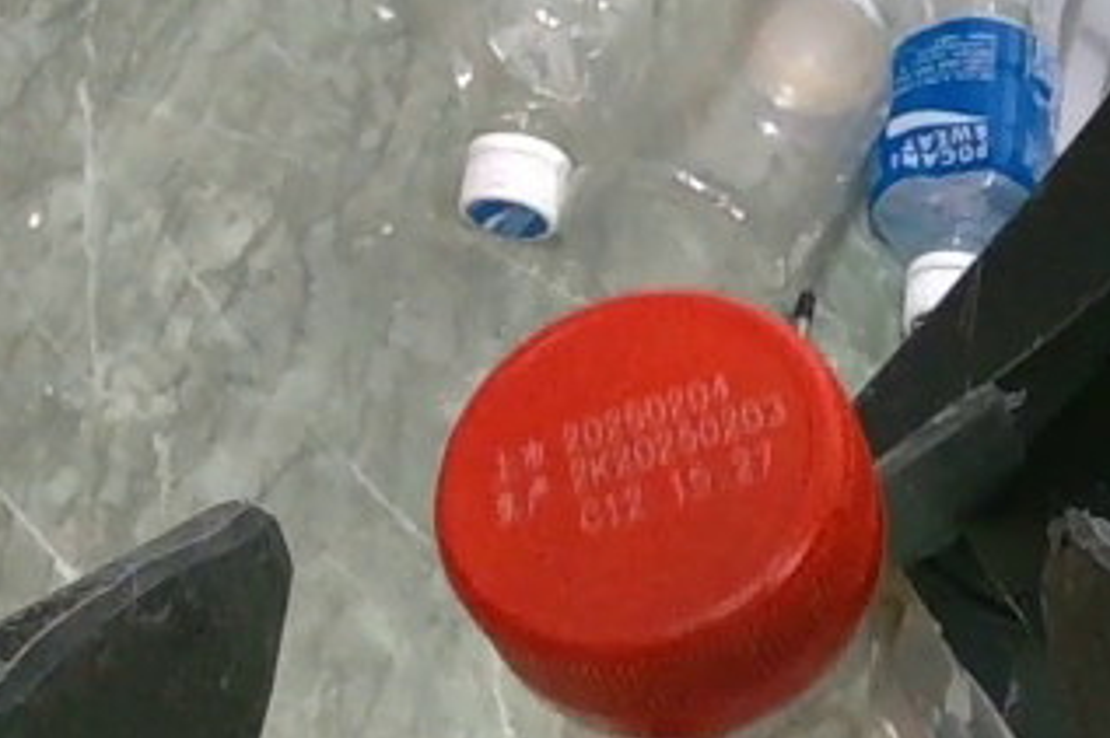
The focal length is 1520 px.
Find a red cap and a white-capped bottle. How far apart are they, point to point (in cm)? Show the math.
Red cap: pixel (656, 484), depth ≈ 13.1 cm
White-capped bottle: pixel (968, 141), depth ≈ 51.5 cm
Difference across the image ≈ 12.4 cm
Depth difference = 51.5 − 13.1 = 38.4 cm
Distance = √(difference across the image² + depth difference²) = √(12.4² + 38.4²) = 40.4 cm
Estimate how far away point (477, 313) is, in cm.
44.7
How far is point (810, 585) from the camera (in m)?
0.13
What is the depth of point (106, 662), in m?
0.11
